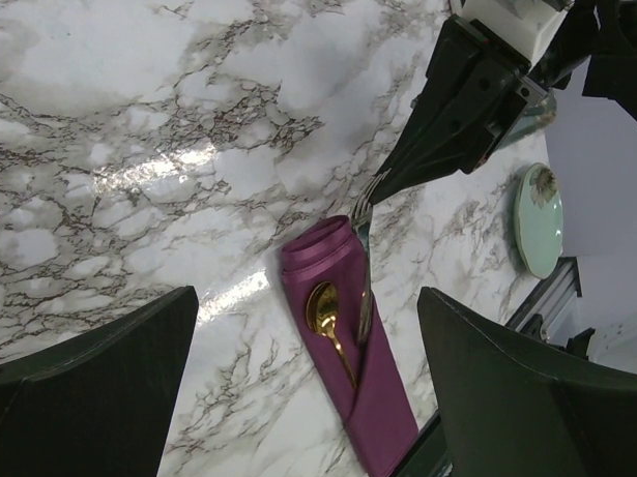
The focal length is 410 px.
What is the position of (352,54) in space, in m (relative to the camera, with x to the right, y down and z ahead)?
(0.035, -0.189, 0.417)

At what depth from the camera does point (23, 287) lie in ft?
0.763

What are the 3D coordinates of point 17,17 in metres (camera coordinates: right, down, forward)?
(-0.173, -0.127, 0.234)

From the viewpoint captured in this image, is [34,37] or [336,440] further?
[336,440]

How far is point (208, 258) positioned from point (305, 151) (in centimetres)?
13.4

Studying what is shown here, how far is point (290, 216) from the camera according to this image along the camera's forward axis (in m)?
0.361

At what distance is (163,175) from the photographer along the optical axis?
0.287 metres

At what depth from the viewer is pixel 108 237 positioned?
26.3cm

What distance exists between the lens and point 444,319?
0.116 meters

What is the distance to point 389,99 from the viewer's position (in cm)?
45.6

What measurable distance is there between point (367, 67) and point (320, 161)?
0.128 meters

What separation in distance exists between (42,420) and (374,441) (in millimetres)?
387

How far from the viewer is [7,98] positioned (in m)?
0.230

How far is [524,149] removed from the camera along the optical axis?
2.292 feet

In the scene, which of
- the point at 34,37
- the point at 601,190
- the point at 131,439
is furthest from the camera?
the point at 601,190

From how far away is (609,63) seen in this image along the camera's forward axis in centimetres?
27.1

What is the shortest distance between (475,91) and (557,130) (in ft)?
2.077

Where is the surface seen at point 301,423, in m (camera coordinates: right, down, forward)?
(-0.015, 0.169, 0.367)

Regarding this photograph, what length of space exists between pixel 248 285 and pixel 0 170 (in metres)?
0.177

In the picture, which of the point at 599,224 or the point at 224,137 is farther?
the point at 599,224

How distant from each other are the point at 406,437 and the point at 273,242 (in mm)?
263

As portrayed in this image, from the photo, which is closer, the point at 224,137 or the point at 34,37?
the point at 34,37

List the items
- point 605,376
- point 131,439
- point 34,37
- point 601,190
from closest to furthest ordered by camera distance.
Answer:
point 605,376
point 131,439
point 34,37
point 601,190
